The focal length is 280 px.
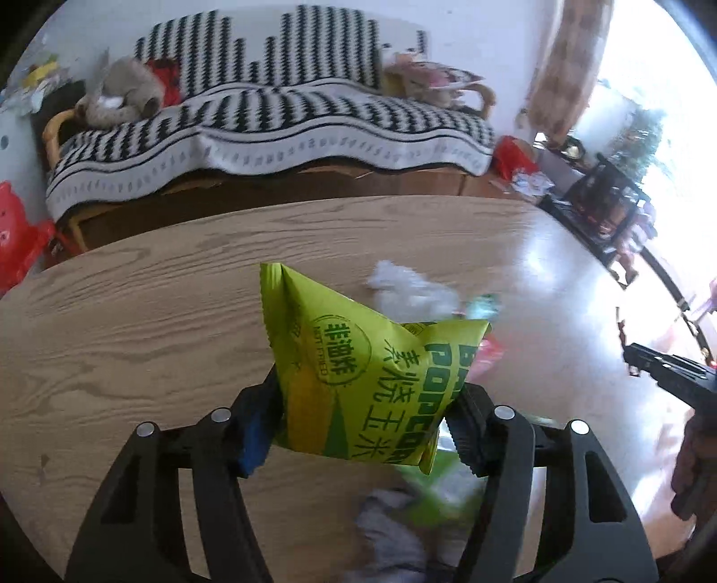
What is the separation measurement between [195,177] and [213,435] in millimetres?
804

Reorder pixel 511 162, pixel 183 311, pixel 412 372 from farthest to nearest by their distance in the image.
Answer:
pixel 511 162, pixel 183 311, pixel 412 372

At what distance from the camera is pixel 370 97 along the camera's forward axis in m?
0.83

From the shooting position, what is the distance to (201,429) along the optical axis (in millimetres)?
64

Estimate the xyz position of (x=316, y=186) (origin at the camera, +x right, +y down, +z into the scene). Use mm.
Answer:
(-142, -333, 839)

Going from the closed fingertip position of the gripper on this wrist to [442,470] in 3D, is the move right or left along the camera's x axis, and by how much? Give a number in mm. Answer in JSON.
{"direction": "right", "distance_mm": 48}

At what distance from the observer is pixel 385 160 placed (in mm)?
829

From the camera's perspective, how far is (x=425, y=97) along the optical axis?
92.7 centimetres

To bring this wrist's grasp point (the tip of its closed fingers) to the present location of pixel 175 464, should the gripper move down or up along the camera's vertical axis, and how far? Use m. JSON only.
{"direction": "down", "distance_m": 0.018}

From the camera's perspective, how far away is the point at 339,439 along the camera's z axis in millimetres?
85

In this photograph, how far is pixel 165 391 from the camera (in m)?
0.17

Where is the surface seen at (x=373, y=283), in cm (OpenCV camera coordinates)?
(1.4, -0.7, 27.6)

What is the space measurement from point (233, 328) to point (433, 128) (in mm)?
900

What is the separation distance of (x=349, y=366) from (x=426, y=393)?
26 millimetres

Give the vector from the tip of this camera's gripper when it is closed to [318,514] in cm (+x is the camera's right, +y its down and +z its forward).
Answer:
(-2.7, 11.2, 0.5)

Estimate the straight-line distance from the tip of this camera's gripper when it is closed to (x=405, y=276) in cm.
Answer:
16.1

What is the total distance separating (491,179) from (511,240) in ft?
5.84

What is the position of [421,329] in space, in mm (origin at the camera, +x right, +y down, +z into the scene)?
(21, 13, 91)

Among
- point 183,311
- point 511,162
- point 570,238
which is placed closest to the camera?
point 183,311

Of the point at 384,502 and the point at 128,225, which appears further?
the point at 128,225

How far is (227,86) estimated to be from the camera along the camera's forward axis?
2.716ft

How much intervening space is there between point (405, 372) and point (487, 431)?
0.105ft

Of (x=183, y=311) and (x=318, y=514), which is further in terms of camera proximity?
(x=183, y=311)

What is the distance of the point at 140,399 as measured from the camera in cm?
15.8

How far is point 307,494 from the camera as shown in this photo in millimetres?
144

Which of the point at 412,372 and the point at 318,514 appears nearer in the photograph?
the point at 412,372

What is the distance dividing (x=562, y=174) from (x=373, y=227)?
8.151 ft
